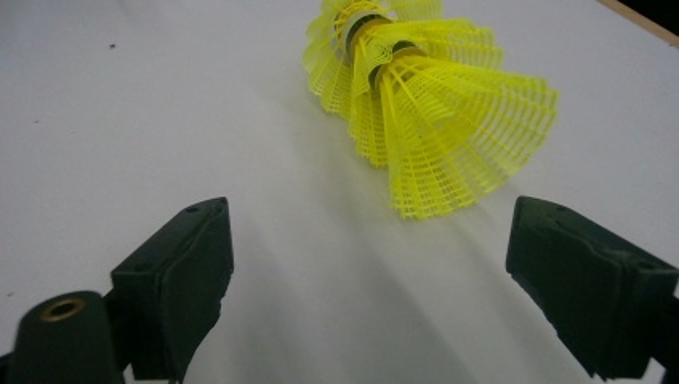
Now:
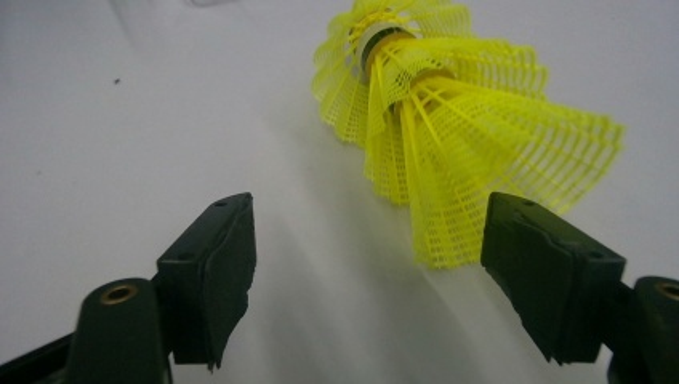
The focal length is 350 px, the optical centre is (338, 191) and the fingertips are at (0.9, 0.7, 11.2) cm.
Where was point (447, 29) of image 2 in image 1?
[422, 17]
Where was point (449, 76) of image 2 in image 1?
[422, 54]
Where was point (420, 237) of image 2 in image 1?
[395, 196]
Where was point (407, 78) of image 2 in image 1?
[387, 57]
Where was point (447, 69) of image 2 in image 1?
[421, 50]
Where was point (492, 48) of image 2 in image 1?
[458, 30]
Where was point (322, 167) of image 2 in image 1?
[308, 134]
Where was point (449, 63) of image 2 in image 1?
[423, 47]
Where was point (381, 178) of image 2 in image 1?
[362, 141]
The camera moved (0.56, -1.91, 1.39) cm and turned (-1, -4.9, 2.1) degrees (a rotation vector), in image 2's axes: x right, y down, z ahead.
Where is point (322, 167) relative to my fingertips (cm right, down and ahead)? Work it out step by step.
Match in image 1: (308, 134)
Lens distortion: small
With the camera's turn undone = (308, 134) rotated by (1, 4.9, -2.1) degrees = (336, 129)
Parallax in y = 129 - 167 = -38 px
Pixels from centre = 129 - 191 = -62 px
Depth = (focal length * move down - pixels from centre * move ahead) / parallax = (350 * (-1.91) - (-62) * 1.39) / (-38) = (-668.5 - (-86.18)) / (-38) = -582.32 / (-38) = 15.3 cm
Right of the camera = (x - centre x) * depth / focal length = (322 - 338) * 15.3 / 350 = -0.7 cm
Down from the camera = (y - centre y) * depth / focal length = (167 - 191) * 15.3 / 350 = -1.0 cm
From the fingertips = (right, down, depth) - fingertips = (-0.7, -1.0, 15.3) - (0.9, 0.7, 11.2) = (-1.6, -1.7, 4.1) cm
Between the fingers? no
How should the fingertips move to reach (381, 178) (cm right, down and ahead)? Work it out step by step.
Match in image 1: (362, 141)
Lens distortion: small
With the camera's turn undone = (362, 141) rotated by (1, 4.9, -2.1) degrees = (390, 133)
Parallax in y = 133 - 178 = -45 px
Pixels from centre = 133 - 191 = -58 px
Depth = (focal length * move down - pixels from centre * move ahead) / parallax = (350 * (-1.91) - (-58) * 1.39) / (-45) = (-668.5 - (-80.62)) / (-45) = -587.88 / (-45) = 13.1 cm
Right of the camera = (x - centre x) * depth / focal length = (381 - 338) * 13.1 / 350 = 1.6 cm
Down from the camera = (y - centre y) * depth / focal length = (178 - 191) * 13.1 / 350 = -0.5 cm
From the fingertips = (right, down, depth) - fingertips = (1.6, -0.5, 13.1) - (0.9, 0.7, 11.2) = (0.7, -1.2, 1.9) cm
Between the fingers? no
